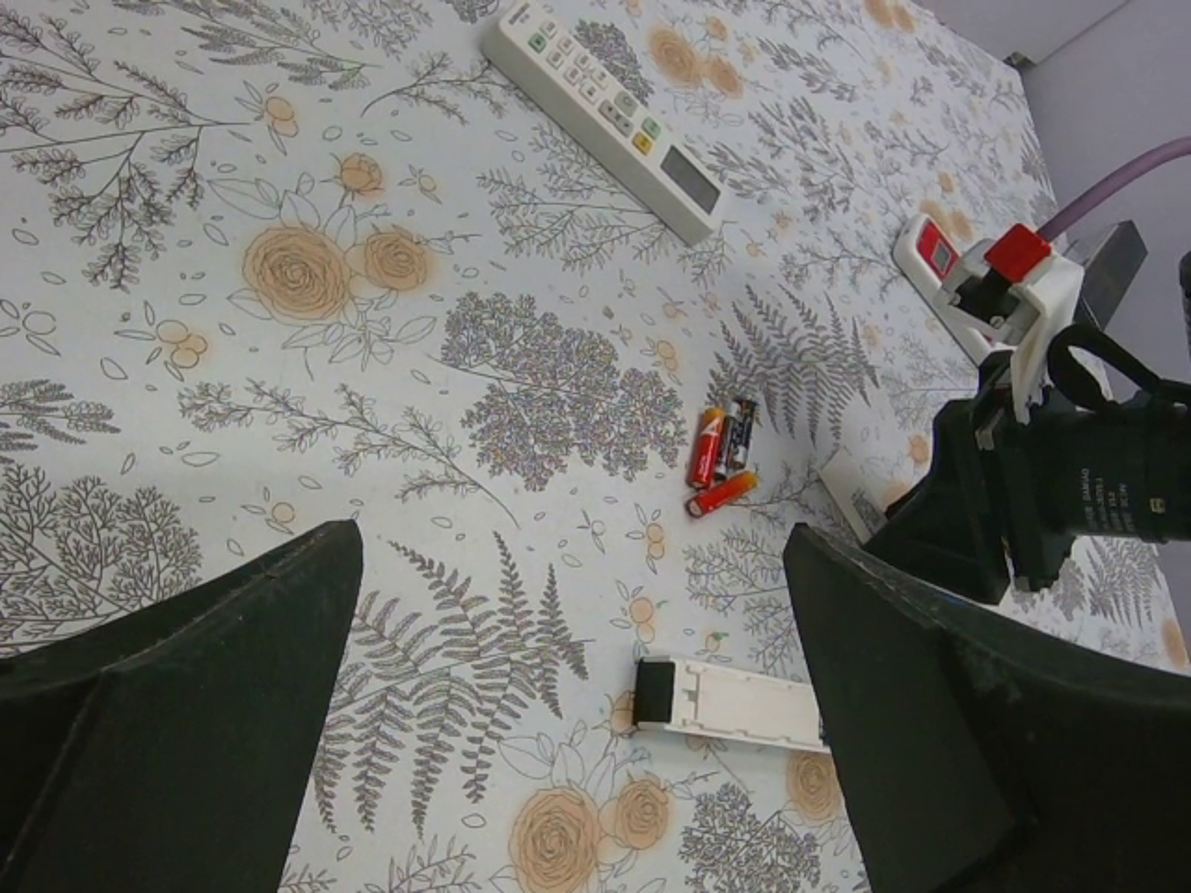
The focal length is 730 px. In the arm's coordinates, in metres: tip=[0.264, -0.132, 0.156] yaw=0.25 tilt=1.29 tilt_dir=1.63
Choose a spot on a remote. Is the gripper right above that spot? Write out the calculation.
Remote: pixel (527, 45)
Spot straight below the gripper: (358, 616)
Error right in the image ≈ 0.039 m
Error up in the image ≈ 0.269 m
Image right, in the arm's axes = (cos(yaw), sin(yaw)) = (cos(0.25), sin(0.25)) = (0.969, 0.247)
Image up, in the arm's axes = (-sin(yaw), cos(yaw)) = (-0.247, 0.969)
Move = error right × image right + error up × image up = 0.039 × (0.969, 0.247) + 0.269 × (-0.247, 0.969) = (-0.029, 0.270) m
Goal = tip + move = (0.264, -0.132) + (-0.029, 0.270) = (0.235, 0.138) m
Length of the move = √((-0.029)² + 0.270²) = 0.272 m
Lined up (within 0.02 m)? 0.272 ≥ 0.02, so no
